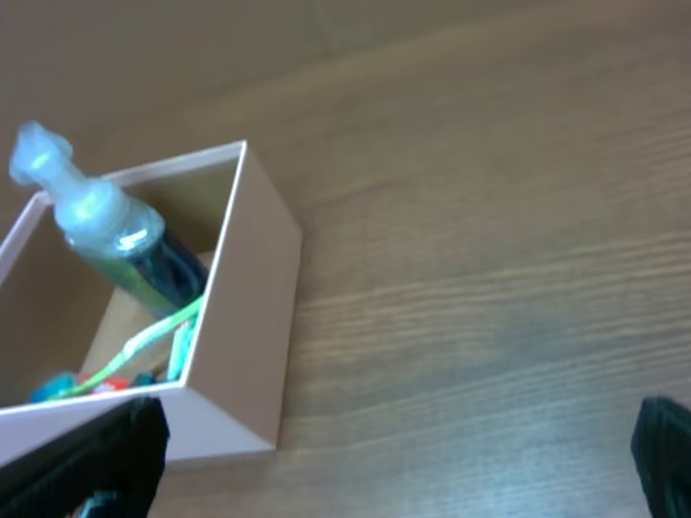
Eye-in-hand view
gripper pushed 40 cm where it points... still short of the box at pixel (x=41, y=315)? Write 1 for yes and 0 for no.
0
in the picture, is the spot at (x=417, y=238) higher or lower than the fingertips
higher
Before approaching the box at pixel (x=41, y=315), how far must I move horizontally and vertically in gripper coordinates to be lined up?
left by 0.27 m, down by 0.13 m
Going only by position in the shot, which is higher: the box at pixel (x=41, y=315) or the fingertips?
the box at pixel (x=41, y=315)
